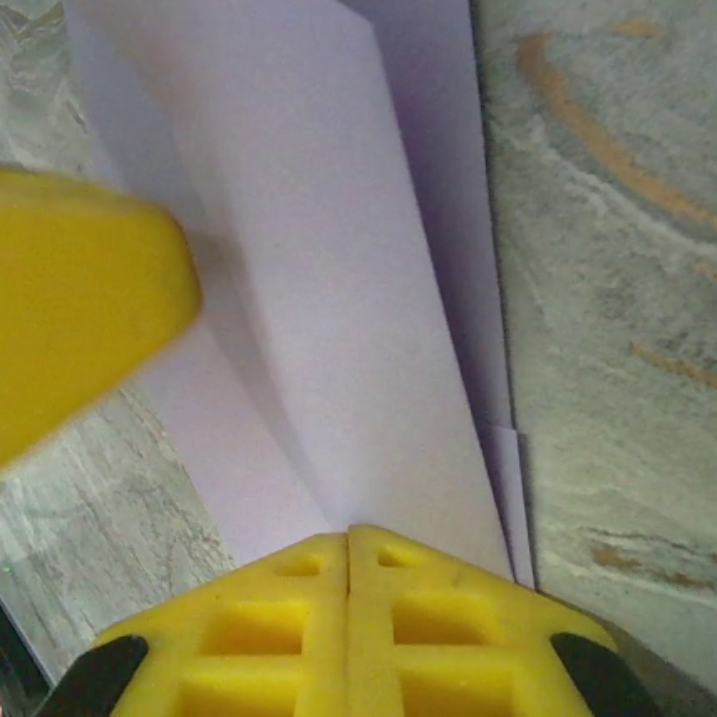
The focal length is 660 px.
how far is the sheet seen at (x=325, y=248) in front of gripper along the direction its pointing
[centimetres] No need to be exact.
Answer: Approximately 1cm
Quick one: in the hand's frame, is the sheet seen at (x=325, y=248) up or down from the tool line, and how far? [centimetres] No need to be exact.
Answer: Up: 4cm
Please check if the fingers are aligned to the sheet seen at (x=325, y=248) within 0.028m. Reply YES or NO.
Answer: NO
